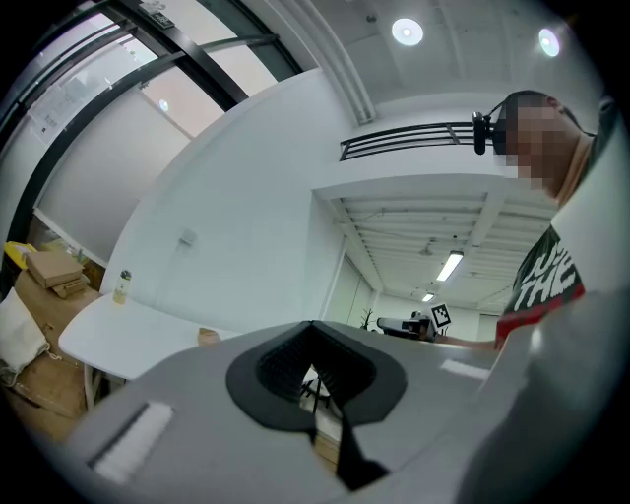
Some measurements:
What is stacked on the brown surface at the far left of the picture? Cardboard boxes
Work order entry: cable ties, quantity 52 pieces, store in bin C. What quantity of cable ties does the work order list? 52 pieces
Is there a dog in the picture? No, there isn't.
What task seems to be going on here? Someone seems to be operating hand-held grippers over a grey table, perhaps to record a demonstration.
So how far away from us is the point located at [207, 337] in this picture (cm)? Approximately 62 cm.
